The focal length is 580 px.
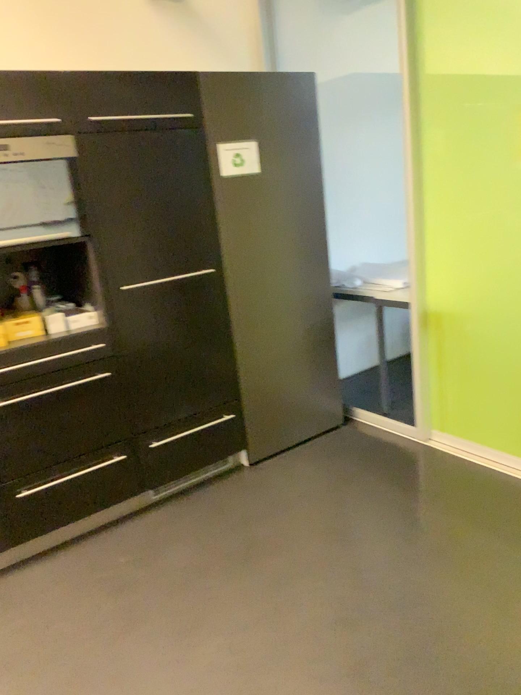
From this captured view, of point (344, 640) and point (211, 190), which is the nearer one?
point (344, 640)

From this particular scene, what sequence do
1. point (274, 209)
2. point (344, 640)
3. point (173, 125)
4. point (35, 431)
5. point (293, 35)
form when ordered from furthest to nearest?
point (293, 35)
point (274, 209)
point (173, 125)
point (35, 431)
point (344, 640)

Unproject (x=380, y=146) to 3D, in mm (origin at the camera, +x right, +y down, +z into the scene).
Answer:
(851, -1363, 4078)

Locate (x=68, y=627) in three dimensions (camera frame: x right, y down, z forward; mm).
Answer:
(-655, 983, 1979)

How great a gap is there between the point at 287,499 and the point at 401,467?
1.95ft

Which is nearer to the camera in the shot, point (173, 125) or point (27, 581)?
point (27, 581)

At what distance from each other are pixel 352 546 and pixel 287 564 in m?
0.27

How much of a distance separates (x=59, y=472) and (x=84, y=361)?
47cm

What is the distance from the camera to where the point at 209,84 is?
2545 millimetres

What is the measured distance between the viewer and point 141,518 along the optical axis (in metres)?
2.59

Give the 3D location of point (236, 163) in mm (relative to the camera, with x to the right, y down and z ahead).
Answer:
(-108, -822, 2688)

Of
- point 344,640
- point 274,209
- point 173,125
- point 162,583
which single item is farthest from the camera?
point 274,209

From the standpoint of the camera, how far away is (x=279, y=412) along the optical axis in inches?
121

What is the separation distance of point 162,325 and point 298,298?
797 mm

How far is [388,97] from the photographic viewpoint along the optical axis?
3.91m

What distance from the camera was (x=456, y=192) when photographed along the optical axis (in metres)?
2.54

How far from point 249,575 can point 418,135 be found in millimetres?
2001

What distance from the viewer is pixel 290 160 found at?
2.90 meters

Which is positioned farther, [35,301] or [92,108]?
[35,301]

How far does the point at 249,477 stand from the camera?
2869mm

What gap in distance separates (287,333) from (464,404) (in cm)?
94

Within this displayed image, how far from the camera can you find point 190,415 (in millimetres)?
2748

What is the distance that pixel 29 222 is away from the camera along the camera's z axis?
2188mm
